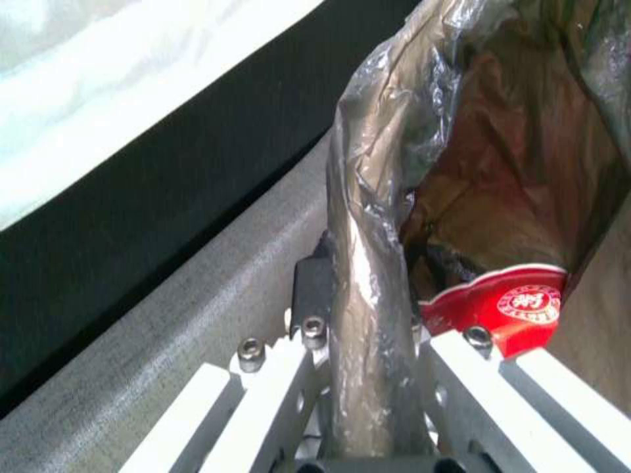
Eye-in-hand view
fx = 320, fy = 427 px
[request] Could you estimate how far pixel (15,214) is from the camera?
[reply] The camera is 4.1 inches from pixel (15,214).
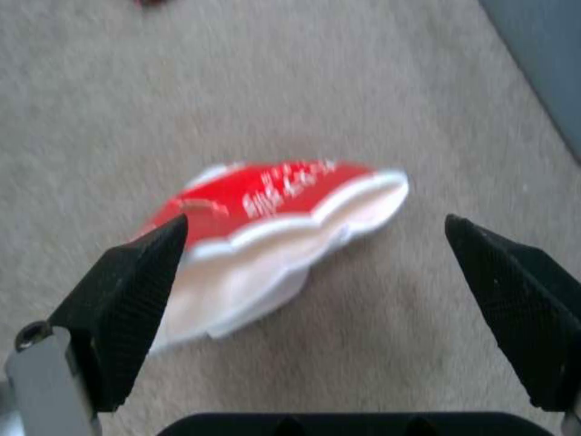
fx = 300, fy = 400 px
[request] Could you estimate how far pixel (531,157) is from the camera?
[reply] The camera is 10.3 inches from pixel (531,157).
